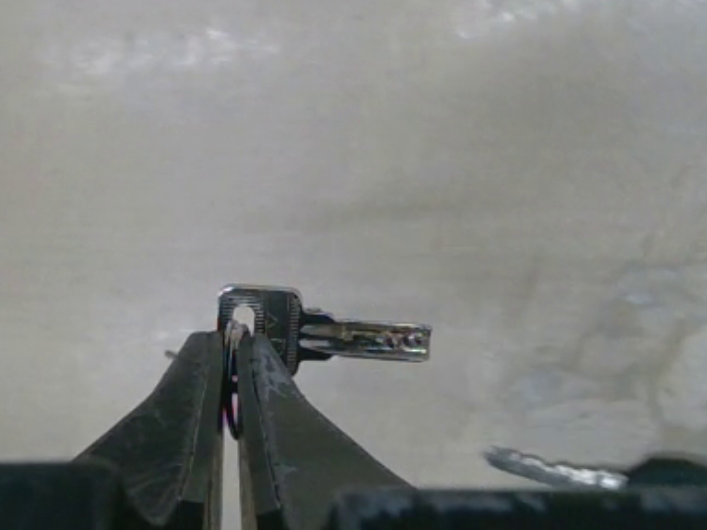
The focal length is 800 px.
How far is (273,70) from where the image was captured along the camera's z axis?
219 millimetres

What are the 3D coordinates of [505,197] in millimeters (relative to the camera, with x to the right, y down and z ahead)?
(38, -18, 214)

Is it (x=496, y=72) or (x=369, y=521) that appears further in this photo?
(x=496, y=72)

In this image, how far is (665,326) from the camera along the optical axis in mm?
213

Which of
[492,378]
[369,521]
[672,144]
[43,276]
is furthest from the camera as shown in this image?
[43,276]

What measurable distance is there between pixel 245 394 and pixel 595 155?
0.432 feet

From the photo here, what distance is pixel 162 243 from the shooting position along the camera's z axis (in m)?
0.239

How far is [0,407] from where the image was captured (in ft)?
0.878

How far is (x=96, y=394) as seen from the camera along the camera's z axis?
0.258 meters

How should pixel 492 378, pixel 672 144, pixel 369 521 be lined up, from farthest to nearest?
pixel 492 378, pixel 672 144, pixel 369 521

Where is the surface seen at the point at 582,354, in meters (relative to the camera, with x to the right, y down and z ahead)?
(0.058, 0.023, 0.219)

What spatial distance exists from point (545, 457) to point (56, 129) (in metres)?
0.172

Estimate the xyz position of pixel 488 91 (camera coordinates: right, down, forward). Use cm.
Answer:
(3.4, -4.5, 20.8)

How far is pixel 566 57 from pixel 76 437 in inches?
7.55

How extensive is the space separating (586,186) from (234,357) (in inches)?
4.67

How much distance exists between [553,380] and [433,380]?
31 mm

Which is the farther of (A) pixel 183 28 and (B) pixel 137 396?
(B) pixel 137 396

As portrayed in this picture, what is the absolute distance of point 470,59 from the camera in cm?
20.7

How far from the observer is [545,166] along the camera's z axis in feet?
0.688

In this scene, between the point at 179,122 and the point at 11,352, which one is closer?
the point at 179,122

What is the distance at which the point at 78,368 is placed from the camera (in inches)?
10.11

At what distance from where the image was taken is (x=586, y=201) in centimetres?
21.0
